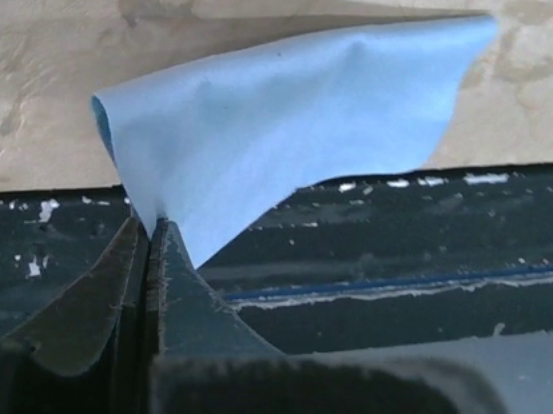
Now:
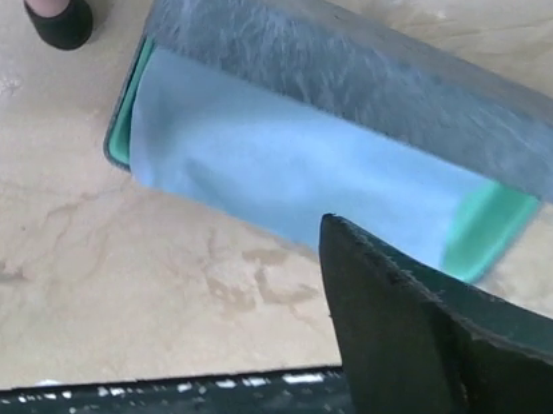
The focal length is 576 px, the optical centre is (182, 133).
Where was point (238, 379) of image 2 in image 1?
[412, 178]
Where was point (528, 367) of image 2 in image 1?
on the gripper
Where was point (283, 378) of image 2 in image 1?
[462, 178]
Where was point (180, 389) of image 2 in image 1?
[342, 188]
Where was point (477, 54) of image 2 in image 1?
out of view
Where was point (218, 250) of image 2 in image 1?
out of view
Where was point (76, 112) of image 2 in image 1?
out of view
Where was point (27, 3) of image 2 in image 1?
out of view
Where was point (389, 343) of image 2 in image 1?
on the gripper
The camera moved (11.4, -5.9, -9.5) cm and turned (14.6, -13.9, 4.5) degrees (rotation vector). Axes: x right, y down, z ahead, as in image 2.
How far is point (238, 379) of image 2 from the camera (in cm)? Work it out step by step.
In image 1: (412, 178)
Lens distortion: small
With the camera's turn undone = (412, 178) rotated by (-14.6, 13.9, -4.5) degrees = (626, 323)
Disparity in x = 626 - 238 = 388 px
Pixels from centre = 626 - 182 = 444 px
Depth = (focal length · move right - pixels from centre · move ahead) / disparity = (576 · 11.4 - 444 · (-9.5)) / 388 = (6566.4 - (-4218)) / 388 = 10784.4 / 388 = 27.8 cm
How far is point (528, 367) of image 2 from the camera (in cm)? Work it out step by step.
In image 1: it moves with the camera, so can't triangulate
Estimated depth ≈ 6.1 cm
